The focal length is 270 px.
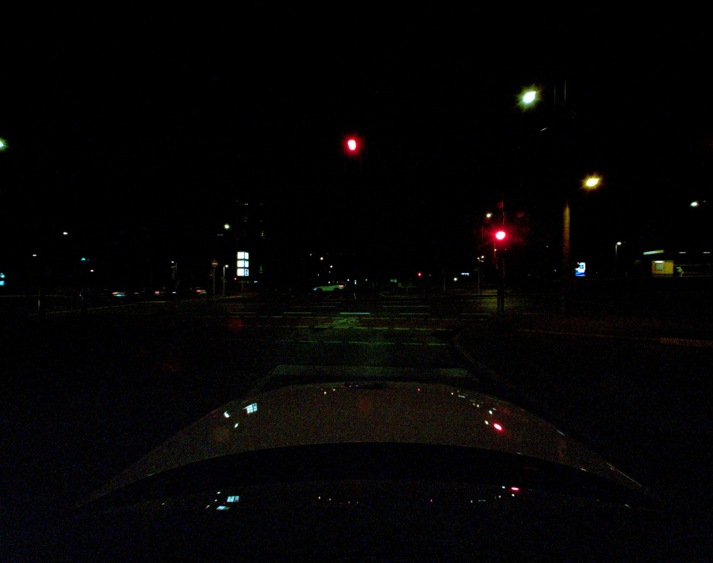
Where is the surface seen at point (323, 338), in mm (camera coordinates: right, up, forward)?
(-1061, -1631, 7544)

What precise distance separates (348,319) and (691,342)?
30.3 ft

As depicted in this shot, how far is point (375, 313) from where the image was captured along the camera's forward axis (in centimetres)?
1364

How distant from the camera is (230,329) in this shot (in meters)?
8.92

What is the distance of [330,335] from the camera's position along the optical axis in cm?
787

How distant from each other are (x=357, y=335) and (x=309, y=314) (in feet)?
18.0

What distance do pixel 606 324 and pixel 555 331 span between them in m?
2.09

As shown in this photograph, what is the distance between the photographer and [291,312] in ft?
45.1

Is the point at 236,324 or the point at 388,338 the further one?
the point at 236,324

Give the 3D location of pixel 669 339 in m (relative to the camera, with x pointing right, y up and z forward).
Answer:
(7.01, -1.33, 6.06)

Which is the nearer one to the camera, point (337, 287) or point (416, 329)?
point (416, 329)

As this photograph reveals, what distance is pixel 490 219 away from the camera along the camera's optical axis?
49043mm

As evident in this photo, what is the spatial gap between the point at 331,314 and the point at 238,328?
475cm

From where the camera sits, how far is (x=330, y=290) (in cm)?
4029

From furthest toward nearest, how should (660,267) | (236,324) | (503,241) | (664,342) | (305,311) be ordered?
1. (660,267)
2. (305,311)
3. (236,324)
4. (503,241)
5. (664,342)

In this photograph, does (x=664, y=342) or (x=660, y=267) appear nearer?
(x=664, y=342)

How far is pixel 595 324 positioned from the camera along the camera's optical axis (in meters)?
8.27

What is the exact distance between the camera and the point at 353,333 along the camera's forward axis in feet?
26.8

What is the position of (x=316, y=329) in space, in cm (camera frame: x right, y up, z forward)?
(-147, -161, 879)

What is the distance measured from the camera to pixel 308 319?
11.0 meters

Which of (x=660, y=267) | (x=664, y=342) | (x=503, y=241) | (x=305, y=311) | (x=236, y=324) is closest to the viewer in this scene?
(x=664, y=342)

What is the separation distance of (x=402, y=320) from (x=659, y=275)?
39.9 meters

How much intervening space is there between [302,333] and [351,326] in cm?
194
